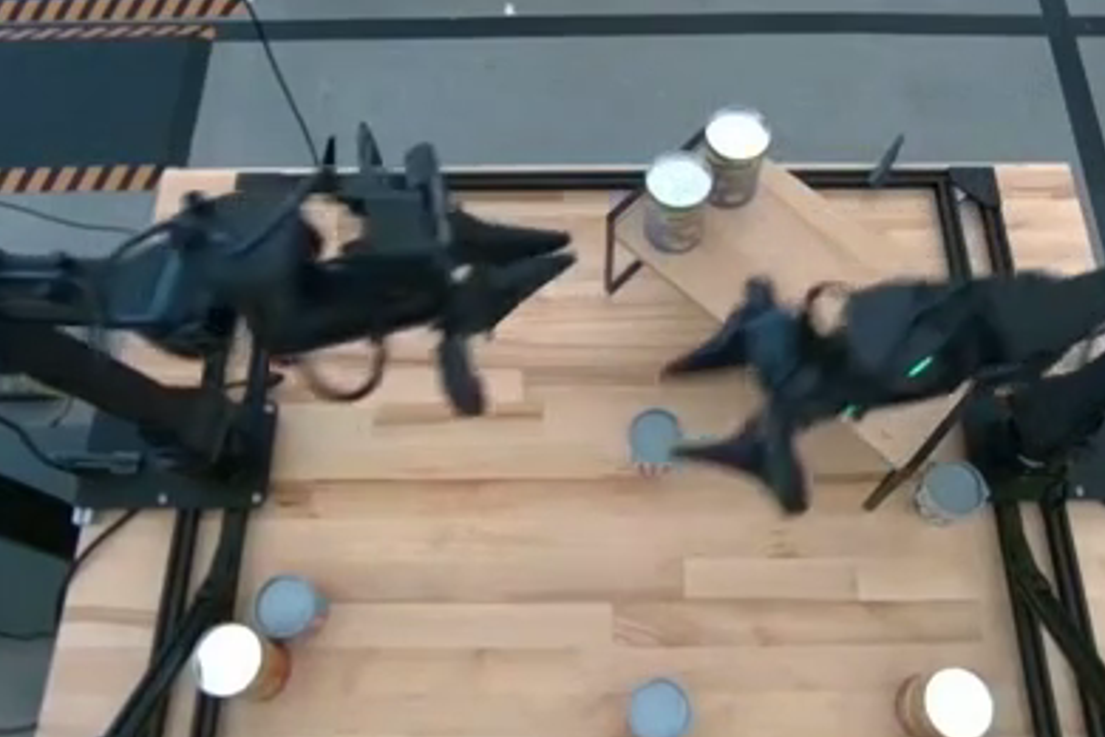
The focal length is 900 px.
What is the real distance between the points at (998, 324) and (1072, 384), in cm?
32.5
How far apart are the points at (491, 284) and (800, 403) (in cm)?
22.0
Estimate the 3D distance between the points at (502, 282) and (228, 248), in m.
0.163
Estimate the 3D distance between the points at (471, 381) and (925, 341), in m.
0.278
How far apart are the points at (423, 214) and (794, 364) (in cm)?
26.8
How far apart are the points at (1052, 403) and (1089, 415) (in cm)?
3.4
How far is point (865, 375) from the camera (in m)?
0.635
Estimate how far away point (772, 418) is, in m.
0.667
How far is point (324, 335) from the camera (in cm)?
57.4
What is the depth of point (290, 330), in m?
0.565
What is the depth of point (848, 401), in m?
0.642
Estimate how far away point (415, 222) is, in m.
0.523
